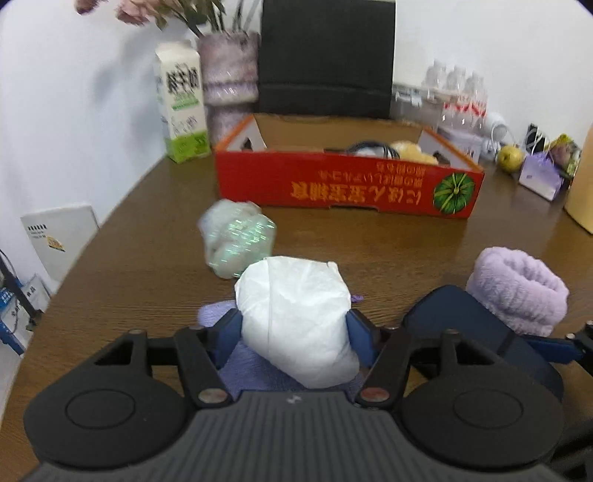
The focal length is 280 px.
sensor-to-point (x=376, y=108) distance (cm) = 47
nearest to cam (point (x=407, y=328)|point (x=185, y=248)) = point (x=407, y=328)
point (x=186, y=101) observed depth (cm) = 41
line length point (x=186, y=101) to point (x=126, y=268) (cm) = 33
